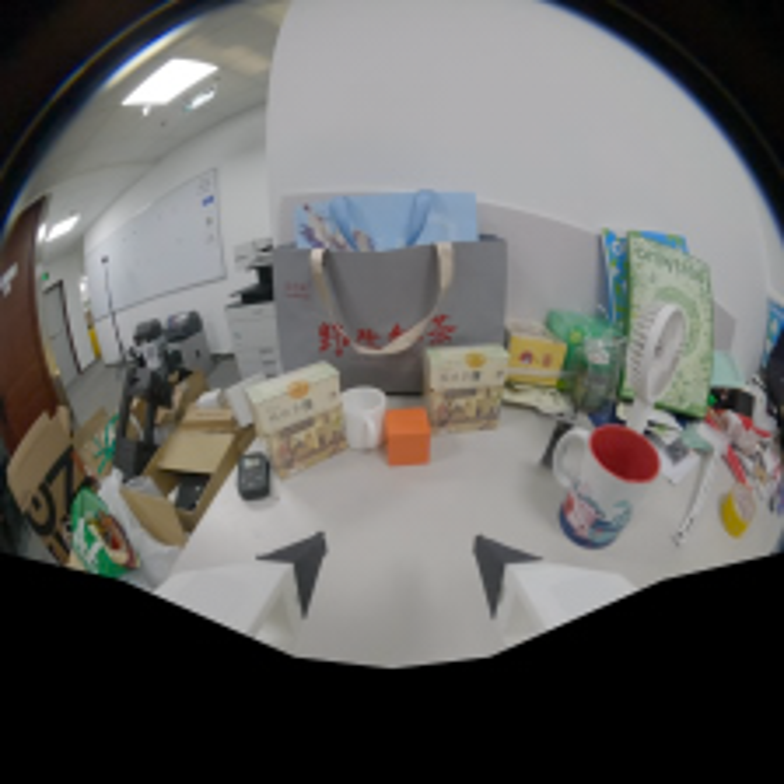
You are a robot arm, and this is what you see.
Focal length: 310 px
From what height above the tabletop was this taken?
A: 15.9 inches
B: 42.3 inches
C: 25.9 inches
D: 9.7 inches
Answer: D
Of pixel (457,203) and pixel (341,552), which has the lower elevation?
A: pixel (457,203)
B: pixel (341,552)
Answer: B
